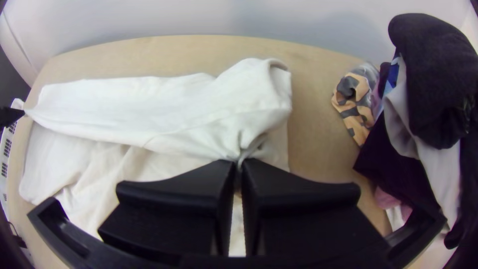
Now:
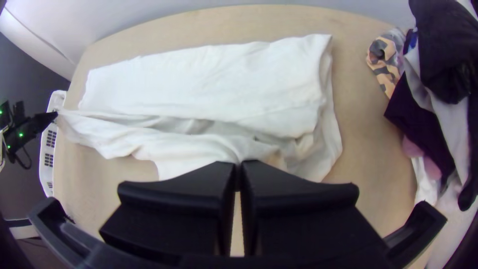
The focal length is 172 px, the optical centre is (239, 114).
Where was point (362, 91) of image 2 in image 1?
[325, 138]
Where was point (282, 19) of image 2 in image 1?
[237, 52]
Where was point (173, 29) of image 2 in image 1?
[122, 53]
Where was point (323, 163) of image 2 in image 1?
hidden
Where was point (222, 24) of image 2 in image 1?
[170, 54]
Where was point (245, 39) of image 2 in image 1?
[191, 72]
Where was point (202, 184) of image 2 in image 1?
on the gripper
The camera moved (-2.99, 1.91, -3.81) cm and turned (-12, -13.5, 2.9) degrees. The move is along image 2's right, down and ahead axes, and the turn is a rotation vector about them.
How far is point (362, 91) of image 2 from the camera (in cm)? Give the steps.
Same point in image 1: (325, 138)
Lens distortion: too large to triangulate
Depth by eye ≈ 20.8 cm
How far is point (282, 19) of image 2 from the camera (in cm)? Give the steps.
Same point in image 1: (237, 52)
Lens distortion: too large to triangulate
Depth by eye ≈ 27.6 cm
